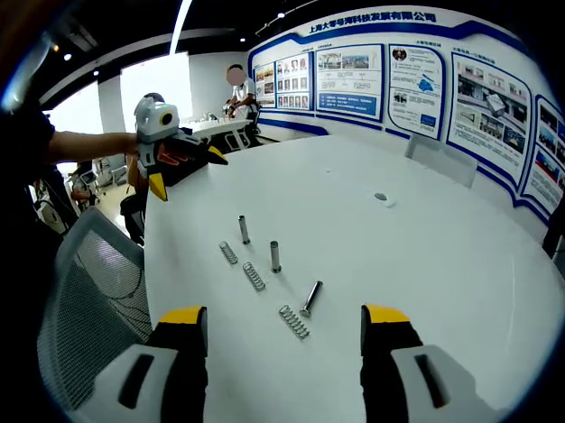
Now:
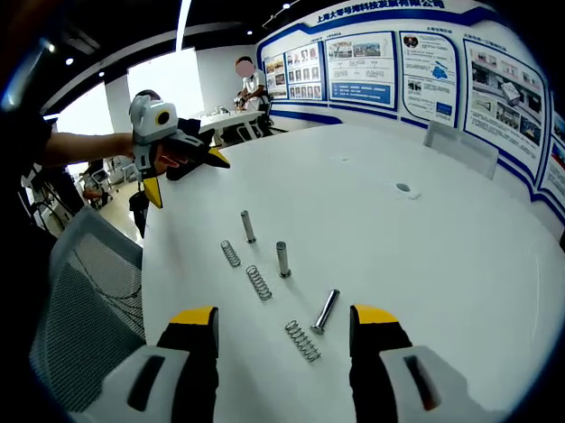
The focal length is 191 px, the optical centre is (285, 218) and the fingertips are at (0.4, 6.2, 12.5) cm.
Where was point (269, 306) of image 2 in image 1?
[263, 295]
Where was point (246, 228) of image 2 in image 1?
[242, 231]
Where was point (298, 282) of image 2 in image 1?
[287, 277]
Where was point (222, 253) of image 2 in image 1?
[221, 253]
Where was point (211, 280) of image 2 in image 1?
[211, 275]
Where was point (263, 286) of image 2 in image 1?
[257, 279]
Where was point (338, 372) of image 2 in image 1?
[325, 349]
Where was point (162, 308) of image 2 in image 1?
[166, 301]
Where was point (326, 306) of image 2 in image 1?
[311, 294]
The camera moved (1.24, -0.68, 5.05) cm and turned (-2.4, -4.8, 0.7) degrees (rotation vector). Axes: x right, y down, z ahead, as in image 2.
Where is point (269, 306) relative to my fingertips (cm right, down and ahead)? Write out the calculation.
In image 1: (263, 295)
Lens distortion: too large to triangulate
Depth ≈ 21.6 cm
Right of the camera ≈ -1.9 cm
Down from the camera ≈ 10.7 cm
Offset = (right, down, depth) − fingertips = (-1.9, 10.7, 21.6) − (0.4, 6.2, 12.5) = (-2.3, 4.5, 9.1) cm
Would the fingertips close on that exact spot? no
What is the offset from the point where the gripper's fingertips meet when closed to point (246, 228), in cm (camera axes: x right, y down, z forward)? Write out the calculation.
In image 1: (242, 231)
Lens distortion: small
Corrected for the turn = (242, 231) rotated by (2.4, 4.8, -0.7) degrees = (259, 223)
Shift in x = 259 − 246 = 13 px
Pixels from centre = 259 − 285 = -26 px
Depth = (focal length × move right − pixels from centre × move ahead) ÷ shift = (191 × 1.24 − (-26) × 5.05) ÷ 13 = (236.84 − (-131.3)) ÷ 13 = 368.14 ÷ 13 = 28.3 cm
Right of the camera = (x − centre x) × depth ÷ focal length = (246 − 285) × 28.3 ÷ 191 = -5.8 cm
Down from the camera = (y − centre y) × depth ÷ focal length = (228 − 218) × 28.3 ÷ 191 = 1.5 cm
Offset = (right, down, depth) − fingertips = (-5.8, 1.5, 28.3) − (0.4, 6.2, 12.5) = (-6.2, -4.7, 15.8) cm
Would the fingertips close on that exact spot? no
